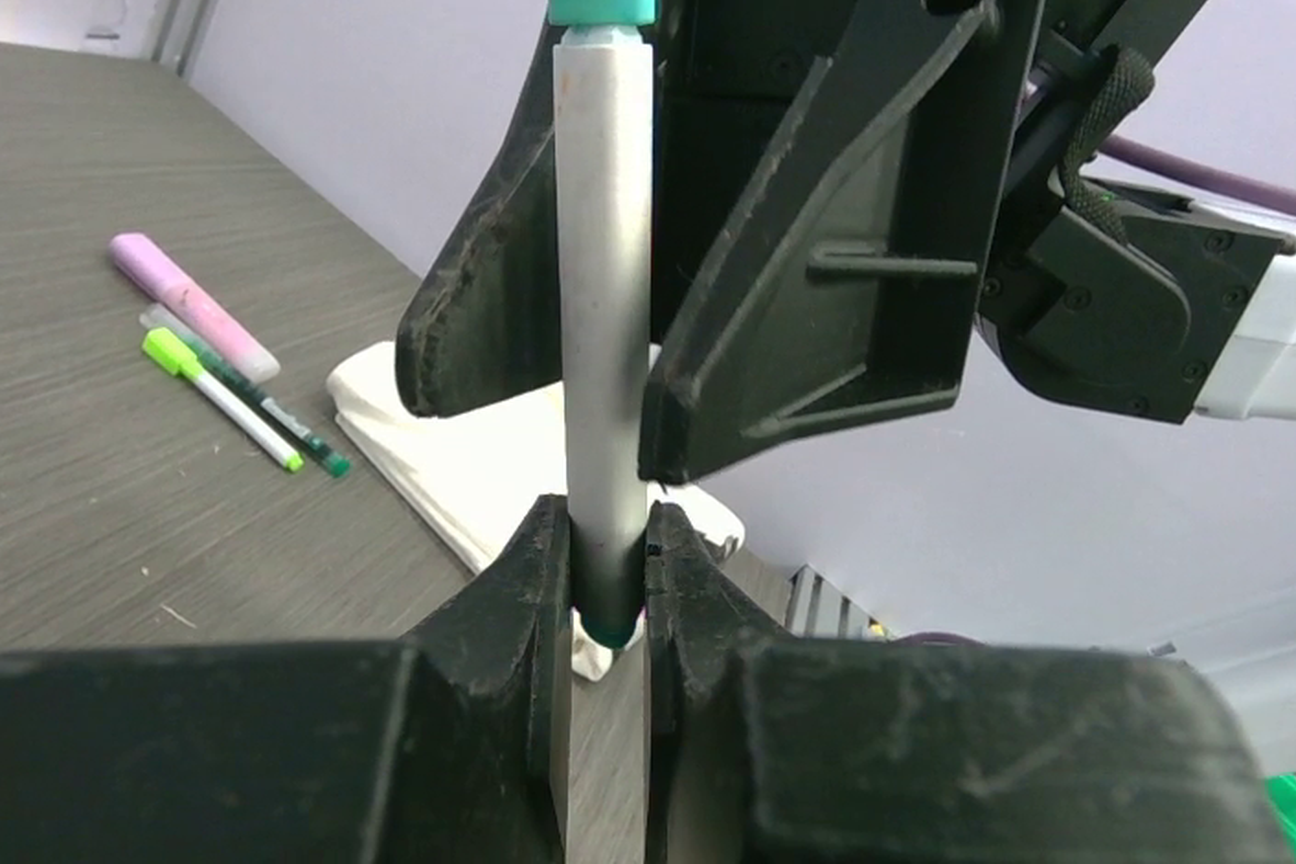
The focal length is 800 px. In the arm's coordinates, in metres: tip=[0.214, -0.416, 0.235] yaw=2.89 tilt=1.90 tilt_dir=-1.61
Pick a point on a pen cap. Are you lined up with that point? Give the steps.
Pen cap: pixel (138, 256)
Where the gripper would land if lowered vertically: (604, 523)
Error right in the image ≈ -0.206 m
Error up in the image ≈ 0.317 m
Image right, in the arm's axes = (cos(yaw), sin(yaw)) = (cos(2.89), sin(2.89)) = (-0.969, 0.249)
Image up, in the arm's axes = (-sin(yaw), cos(yaw)) = (-0.249, -0.969)
Move = error right × image right + error up × image up = -0.206 × (-0.969, 0.249) + 0.317 × (-0.249, -0.969) = (0.121, -0.358) m
New position = tip + move = (0.214, -0.416) + (0.121, -0.358) = (0.335, -0.774) m
Length of the move = √(0.121² + (-0.358)²) = 0.378 m
Lined up (within 0.02 m)? 0.378 ≥ 0.02, so no
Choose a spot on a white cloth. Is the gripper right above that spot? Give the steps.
White cloth: pixel (473, 464)
Where the gripper would land if lowered vertically: (604, 523)
Error right in the image ≈ 0.013 m (as if seen from straight overhead; perspective puts the point's pixel left of the landing spot)
Error up in the image ≈ 0.279 m
Image right, in the arm's axes = (cos(yaw), sin(yaw)) = (cos(2.89), sin(2.89)) = (-0.969, 0.249)
Image up, in the arm's axes = (-sin(yaw), cos(yaw)) = (-0.249, -0.969)
Move = error right × image right + error up × image up = 0.013 × (-0.969, 0.249) + 0.279 × (-0.249, -0.969) = (-0.082, -0.267) m
New position = tip + move = (0.214, -0.416) + (-0.082, -0.267) = (0.132, -0.683) m
Length of the move = √((-0.082)² + (-0.267)²) = 0.279 m
Lined up (within 0.02 m)? 0.279 ≥ 0.02, so no
